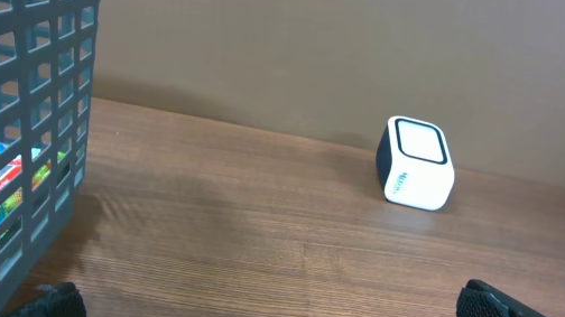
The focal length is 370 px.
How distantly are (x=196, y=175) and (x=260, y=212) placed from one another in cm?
10.2

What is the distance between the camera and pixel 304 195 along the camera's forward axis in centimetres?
47.5

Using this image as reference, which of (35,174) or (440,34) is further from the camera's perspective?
(440,34)

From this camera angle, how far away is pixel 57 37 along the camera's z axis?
22.2 cm

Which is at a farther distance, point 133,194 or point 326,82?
point 326,82

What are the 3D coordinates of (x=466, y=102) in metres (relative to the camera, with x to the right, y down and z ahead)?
(0.310, -0.094, 0.622)

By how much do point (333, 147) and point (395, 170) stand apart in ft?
0.51

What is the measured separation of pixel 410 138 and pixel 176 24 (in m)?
0.39

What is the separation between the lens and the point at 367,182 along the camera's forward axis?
0.55 m

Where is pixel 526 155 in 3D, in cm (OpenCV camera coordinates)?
(44.6, -0.6, 67.2)

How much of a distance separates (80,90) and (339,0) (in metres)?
0.40

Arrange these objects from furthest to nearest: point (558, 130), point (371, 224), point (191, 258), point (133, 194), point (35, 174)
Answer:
1. point (558, 130)
2. point (371, 224)
3. point (133, 194)
4. point (191, 258)
5. point (35, 174)

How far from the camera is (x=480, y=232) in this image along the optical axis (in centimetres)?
49.2

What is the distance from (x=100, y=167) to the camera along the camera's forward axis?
433mm

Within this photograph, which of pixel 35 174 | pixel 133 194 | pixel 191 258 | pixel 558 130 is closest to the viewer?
pixel 35 174

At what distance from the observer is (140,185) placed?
0.42m

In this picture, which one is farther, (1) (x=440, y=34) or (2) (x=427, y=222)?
(1) (x=440, y=34)

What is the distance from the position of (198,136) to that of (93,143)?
0.15 metres

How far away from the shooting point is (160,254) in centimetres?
33.1

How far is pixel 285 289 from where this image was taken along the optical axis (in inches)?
12.94

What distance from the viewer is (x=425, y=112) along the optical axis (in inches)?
24.83

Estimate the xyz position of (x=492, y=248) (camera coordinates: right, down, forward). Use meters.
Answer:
(0.268, 0.115, 0.463)

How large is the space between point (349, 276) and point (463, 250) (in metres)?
0.18
